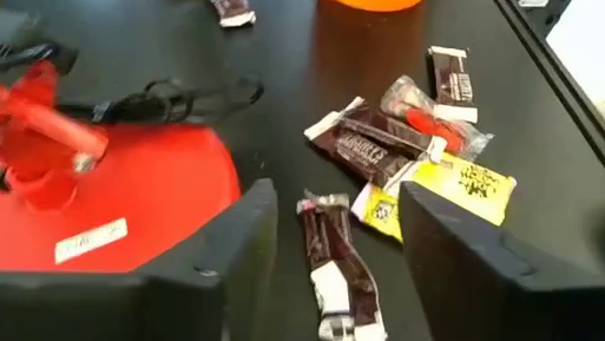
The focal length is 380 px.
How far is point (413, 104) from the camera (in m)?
0.271
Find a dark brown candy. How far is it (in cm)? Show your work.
Location: (337, 262)
Opposite edges: (309, 272), (364, 263)
Apparent span = sqrt((364 - 309)**2 + (272 - 263)**2) = 56 px
Physical span ~ 3.1 cm
Depth = focal length * physical span / apparent span = 380 * 3.1 / 56 = 21.0 cm
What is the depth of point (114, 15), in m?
0.350
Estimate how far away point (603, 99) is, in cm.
145.5
